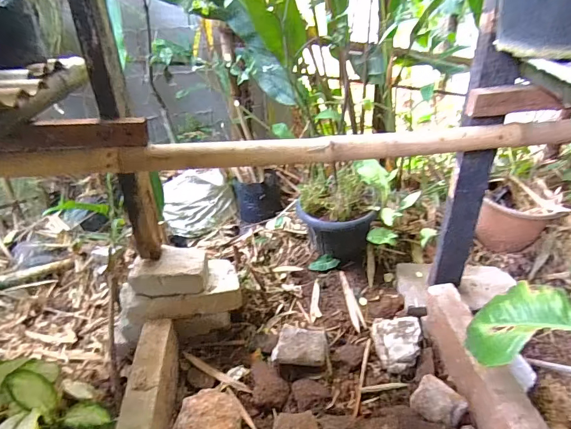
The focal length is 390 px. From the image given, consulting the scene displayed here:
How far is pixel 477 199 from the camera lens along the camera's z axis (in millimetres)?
1060

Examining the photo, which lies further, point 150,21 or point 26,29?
point 150,21

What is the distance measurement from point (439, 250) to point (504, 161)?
0.714 meters

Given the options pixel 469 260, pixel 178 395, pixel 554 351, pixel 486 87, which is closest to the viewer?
pixel 486 87

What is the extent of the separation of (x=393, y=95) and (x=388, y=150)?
2.520 ft

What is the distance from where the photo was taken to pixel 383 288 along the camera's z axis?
4.125 feet

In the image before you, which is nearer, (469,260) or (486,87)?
(486,87)

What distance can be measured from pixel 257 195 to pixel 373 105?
64.5 centimetres

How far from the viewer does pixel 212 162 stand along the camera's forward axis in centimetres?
86.1

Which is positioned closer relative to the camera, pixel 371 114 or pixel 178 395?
pixel 178 395

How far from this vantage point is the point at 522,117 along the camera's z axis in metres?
1.720

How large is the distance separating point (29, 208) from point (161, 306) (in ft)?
3.290

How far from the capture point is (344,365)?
3.439 feet

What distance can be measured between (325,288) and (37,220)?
4.111ft

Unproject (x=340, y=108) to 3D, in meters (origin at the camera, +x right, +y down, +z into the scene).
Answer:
(0.226, -0.432, 1.590)

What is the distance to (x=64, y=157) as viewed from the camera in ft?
2.796

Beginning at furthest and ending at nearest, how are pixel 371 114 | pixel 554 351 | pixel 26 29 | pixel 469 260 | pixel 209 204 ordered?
pixel 371 114 → pixel 209 204 → pixel 469 260 → pixel 554 351 → pixel 26 29

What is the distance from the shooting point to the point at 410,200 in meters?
1.355

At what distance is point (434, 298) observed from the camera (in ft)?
3.469

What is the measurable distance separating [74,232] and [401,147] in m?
1.264

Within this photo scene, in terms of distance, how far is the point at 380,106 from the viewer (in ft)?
5.310

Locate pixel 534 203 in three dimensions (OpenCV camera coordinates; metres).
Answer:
(0.882, -0.038, 1.376)

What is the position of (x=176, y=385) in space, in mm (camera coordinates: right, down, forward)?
(-291, 458, 1040)
